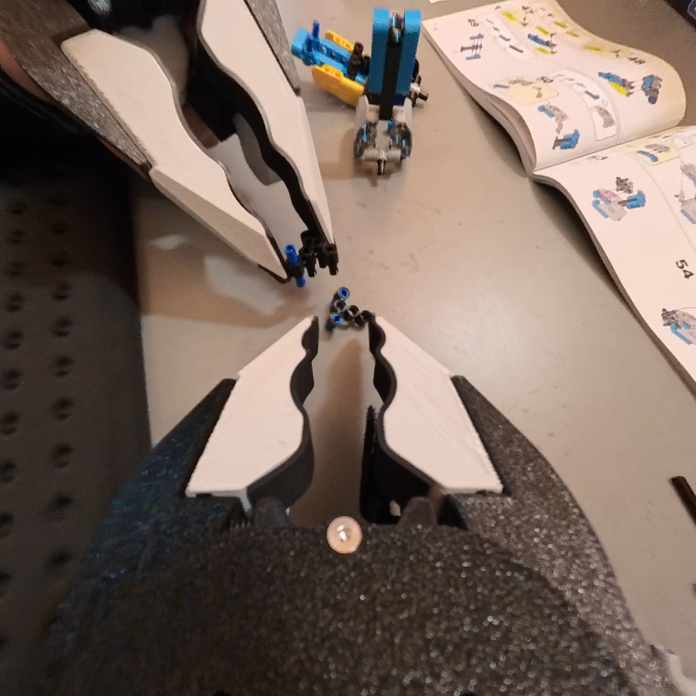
1. Please compute the straight-line distance between the point at (394,122) and the point at (538,214).
A. 11.4 centimeters
B. 6.1 centimeters
A. 11.4 centimeters
2. Please compute the straight-line distance between the point at (235,231) and the point at (655,527).
A. 11.9 centimeters
B. 24.1 centimeters
B. 24.1 centimeters
3. Please compute the straight-line distance between the point at (336,332) and the point at (124,416).
A. 11.5 centimeters
B. 21.1 centimeters
C. 6.3 centimeters
A. 11.5 centimeters
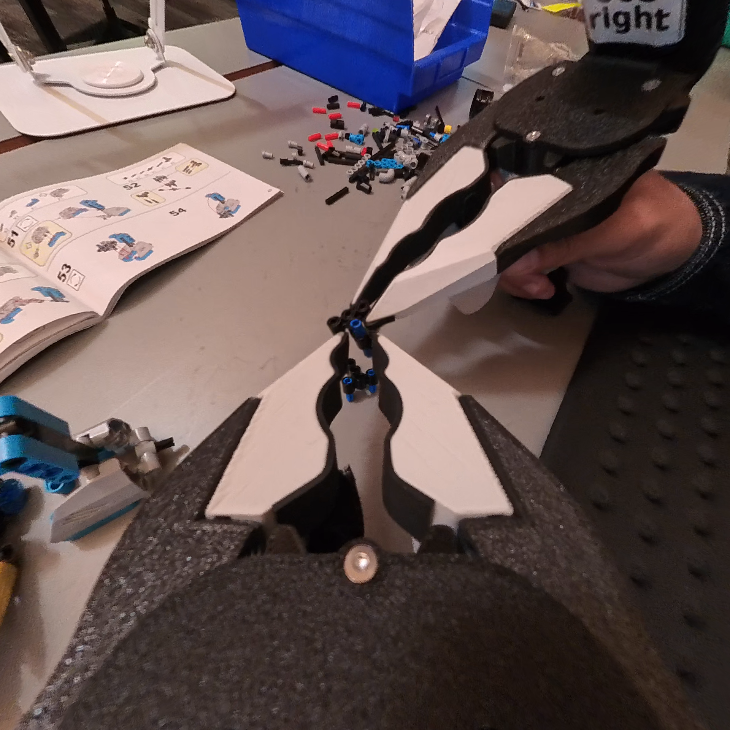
4. Please compute the straight-line distance between the point at (394,472) and the point at (160,67).
A. 56.0 centimeters
B. 101.2 centimeters
A. 56.0 centimeters
5. Please compute the straight-line distance between the point at (127,11) and the point at (189,495).
A. 704.7 centimeters
B. 156.3 centimeters
C. 1496.4 centimeters
D. 331.9 centimeters
D. 331.9 centimeters
6. Please compute the straight-line distance between the point at (704,91) and the point at (429,636).
A. 99.3 centimeters
B. 207.4 centimeters
A. 99.3 centimeters
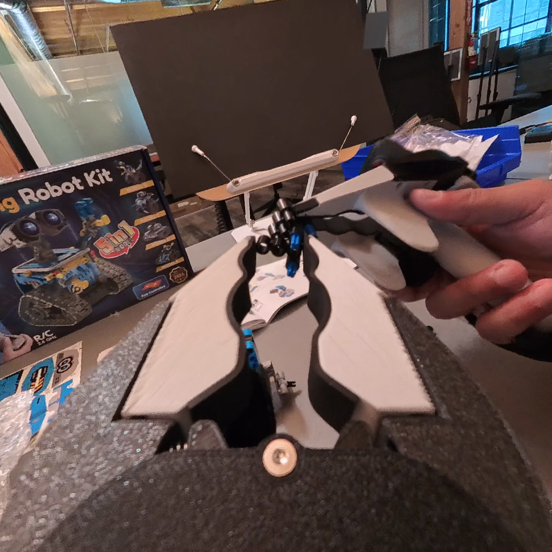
7. Please compute the straight-line distance between the point at (46,347) and the point at (51,393).
A. 12.3 centimeters
B. 22.6 centimeters
A. 12.3 centimeters
8. Please compute the straight-line distance between the point at (421,67) and the point at (158,346).
A. 300.0 centimeters
B. 185.0 centimeters
B. 185.0 centimeters
9. Please compute the straight-line distance between the point at (514,86) and the point at (534,247).
A. 601.9 centimeters
B. 419.5 centimeters
A. 601.9 centimeters
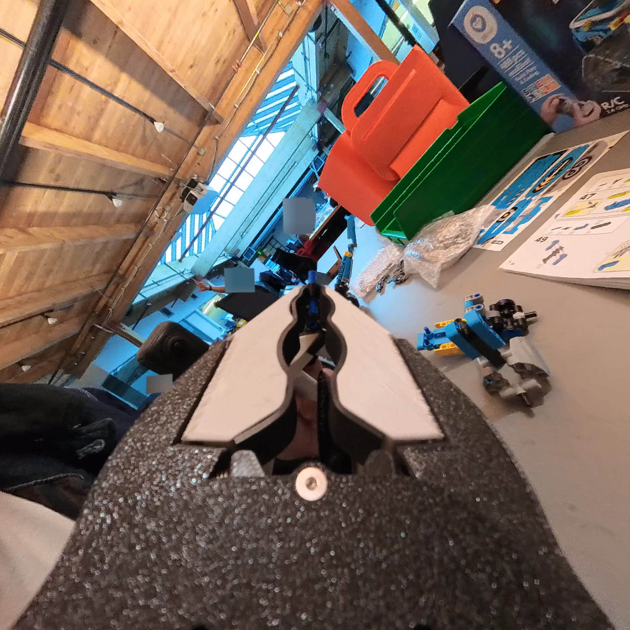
10. Please compute the straight-line distance between the point at (405,127) and the point at (561,420).
A. 66.9 centimeters
B. 37.3 centimeters
A. 66.9 centimeters
11. Please compute the straight-line distance between the point at (621,618) and the point at (148,14).
A. 1566.8 centimeters
B. 2954.8 centimeters
C. 830.8 centimeters
D. 440.5 centimeters
D. 440.5 centimeters
12. Please compute the straight-line distance between the point at (417,541) and the point at (250,114).
A. 563.9 centimeters
B. 861.9 centimeters
C. 369.0 centimeters
D. 241.5 centimeters
A. 563.9 centimeters
